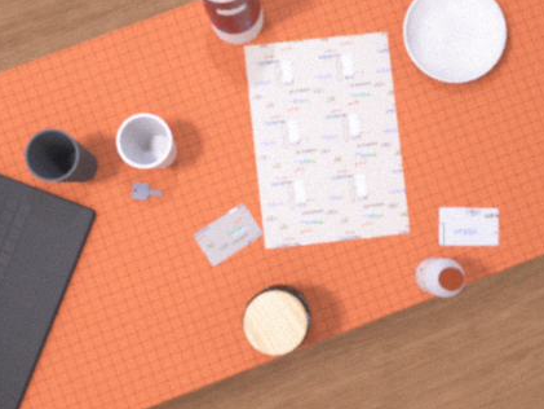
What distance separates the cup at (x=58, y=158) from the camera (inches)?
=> 35.3 inches
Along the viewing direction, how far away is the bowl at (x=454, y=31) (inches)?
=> 35.2 inches
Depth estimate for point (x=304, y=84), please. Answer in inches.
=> 35.7 inches
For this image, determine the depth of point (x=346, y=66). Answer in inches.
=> 35.6 inches
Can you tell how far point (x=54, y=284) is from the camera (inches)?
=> 35.3 inches
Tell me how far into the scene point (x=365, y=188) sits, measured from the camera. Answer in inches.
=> 35.0 inches
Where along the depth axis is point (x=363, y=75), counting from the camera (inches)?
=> 35.5 inches
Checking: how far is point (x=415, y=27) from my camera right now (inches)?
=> 35.1 inches
